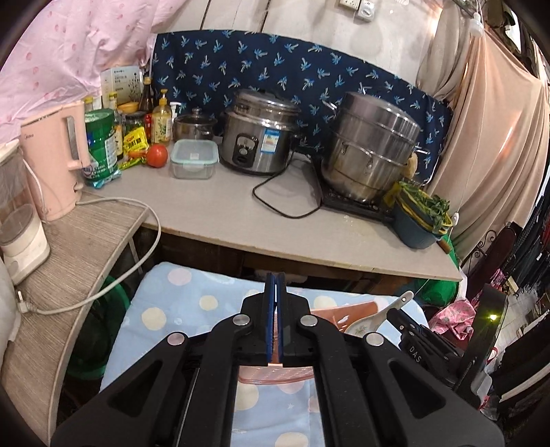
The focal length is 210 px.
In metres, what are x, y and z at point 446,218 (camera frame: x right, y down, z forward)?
(0.611, -0.017, 0.576)

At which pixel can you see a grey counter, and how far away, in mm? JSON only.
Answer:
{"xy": [240, 220], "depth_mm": 510}

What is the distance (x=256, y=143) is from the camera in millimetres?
608

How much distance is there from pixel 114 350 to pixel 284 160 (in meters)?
0.72

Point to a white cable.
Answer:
(128, 274)

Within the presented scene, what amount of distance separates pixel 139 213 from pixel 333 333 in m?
0.46

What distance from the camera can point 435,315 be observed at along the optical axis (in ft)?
2.33

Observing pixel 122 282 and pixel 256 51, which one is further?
pixel 256 51

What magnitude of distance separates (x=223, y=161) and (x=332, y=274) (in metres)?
0.56

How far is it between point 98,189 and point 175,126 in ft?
1.36

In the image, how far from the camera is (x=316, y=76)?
0.70m

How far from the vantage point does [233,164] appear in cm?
66.2

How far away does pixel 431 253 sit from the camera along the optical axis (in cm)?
63.5

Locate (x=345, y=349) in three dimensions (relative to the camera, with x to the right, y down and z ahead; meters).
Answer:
(0.024, 0.043, 0.060)

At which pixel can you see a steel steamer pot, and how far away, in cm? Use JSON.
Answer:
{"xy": [371, 144], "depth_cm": 52.5}

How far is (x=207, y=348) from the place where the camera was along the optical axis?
6.0cm

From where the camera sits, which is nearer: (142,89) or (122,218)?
(122,218)

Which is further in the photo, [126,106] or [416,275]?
[126,106]

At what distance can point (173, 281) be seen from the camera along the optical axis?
37.5cm

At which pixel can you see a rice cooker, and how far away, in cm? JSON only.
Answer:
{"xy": [258, 132], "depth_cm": 59.1}

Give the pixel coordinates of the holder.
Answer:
(327, 315)

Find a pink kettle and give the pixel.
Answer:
(55, 161)

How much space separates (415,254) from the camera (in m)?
0.60
